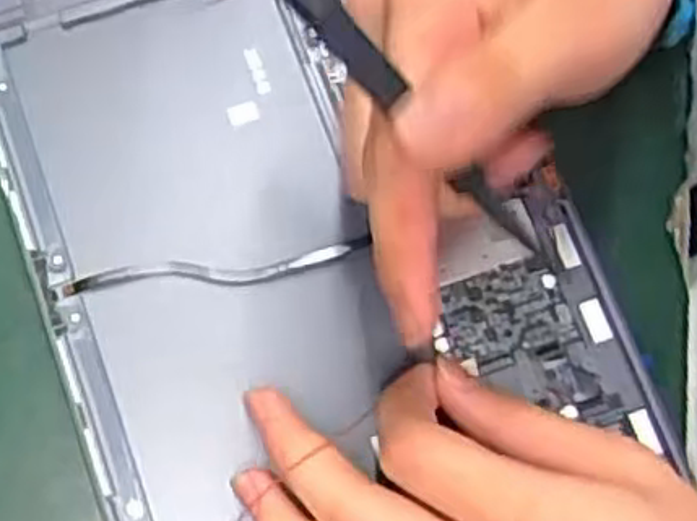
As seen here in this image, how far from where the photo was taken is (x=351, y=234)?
32.8 cm

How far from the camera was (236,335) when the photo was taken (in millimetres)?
319

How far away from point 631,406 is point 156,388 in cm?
14.7

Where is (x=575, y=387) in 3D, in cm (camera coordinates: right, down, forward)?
(7.0, 3.9, 32.2)

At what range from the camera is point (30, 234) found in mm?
319

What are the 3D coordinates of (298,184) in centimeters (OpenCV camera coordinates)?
(-1.7, -2.5, 33.6)

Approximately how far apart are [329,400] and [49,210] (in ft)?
0.356

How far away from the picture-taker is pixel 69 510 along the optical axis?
1.023 feet

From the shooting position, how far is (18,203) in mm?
322

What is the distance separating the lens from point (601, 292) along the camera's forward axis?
0.332 m

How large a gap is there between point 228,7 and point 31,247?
0.346ft

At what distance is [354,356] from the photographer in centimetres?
32.0

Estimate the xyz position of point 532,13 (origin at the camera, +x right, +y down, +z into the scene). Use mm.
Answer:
(42, -58, 243)

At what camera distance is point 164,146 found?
0.332 meters

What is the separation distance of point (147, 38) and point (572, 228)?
15.5 centimetres

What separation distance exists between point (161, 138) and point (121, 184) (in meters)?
0.020

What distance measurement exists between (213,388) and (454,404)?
7.5cm

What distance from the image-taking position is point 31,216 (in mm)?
321
